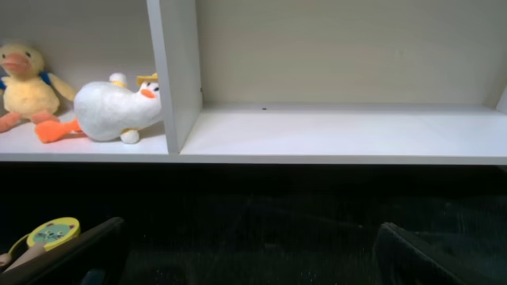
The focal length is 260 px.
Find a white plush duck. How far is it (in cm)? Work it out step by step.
Position in the image: (120, 112)
Edges: (98, 81), (98, 140)
Span in the image = 140 - 81 = 59 px
True span ≈ 7.5 cm
Distance = focal length * true span / span in the image = 260 * 7.5 / 59 = 33.1 cm
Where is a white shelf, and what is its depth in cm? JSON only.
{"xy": [341, 131], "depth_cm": 38.3}
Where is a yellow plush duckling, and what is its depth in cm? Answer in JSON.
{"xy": [28, 82], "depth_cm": 37.4}
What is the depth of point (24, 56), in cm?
36.3
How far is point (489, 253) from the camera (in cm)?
29.2
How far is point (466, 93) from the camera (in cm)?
47.5
